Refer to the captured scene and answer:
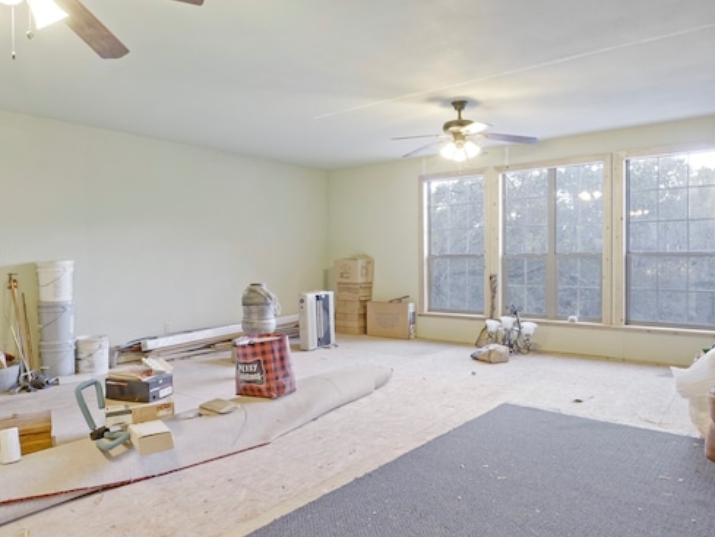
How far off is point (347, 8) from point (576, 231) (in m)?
4.63

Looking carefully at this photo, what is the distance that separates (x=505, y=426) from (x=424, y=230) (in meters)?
4.47

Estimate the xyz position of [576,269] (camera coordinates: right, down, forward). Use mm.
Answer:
(2804, 28, 6568)

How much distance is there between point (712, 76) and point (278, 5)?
3.67 m

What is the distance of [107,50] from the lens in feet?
8.83

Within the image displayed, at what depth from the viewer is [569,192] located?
6635 millimetres

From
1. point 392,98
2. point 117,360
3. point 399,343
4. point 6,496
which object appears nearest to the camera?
point 6,496

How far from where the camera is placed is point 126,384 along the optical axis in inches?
127

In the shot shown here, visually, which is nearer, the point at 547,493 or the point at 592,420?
the point at 547,493

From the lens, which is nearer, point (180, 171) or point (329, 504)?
point (329, 504)

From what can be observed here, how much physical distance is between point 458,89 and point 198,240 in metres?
3.96

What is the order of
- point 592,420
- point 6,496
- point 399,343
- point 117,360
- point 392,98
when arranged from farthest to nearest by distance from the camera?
point 399,343, point 117,360, point 392,98, point 592,420, point 6,496

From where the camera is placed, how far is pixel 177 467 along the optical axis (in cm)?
287

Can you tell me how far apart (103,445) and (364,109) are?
3.84 metres

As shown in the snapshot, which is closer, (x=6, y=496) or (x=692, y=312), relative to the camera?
(x=6, y=496)

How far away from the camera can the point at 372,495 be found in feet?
8.43

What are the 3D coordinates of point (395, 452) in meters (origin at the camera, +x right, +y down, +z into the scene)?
(0.24, 1.16, 3.15)

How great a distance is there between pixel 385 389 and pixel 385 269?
3.71 meters

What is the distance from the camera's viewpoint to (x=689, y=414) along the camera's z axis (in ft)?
12.1

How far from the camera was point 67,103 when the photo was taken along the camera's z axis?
4.87 metres

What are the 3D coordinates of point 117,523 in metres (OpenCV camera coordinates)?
(-1.12, 1.19, 2.30)

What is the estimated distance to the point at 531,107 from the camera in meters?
5.20

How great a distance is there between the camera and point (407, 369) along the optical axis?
5536 mm
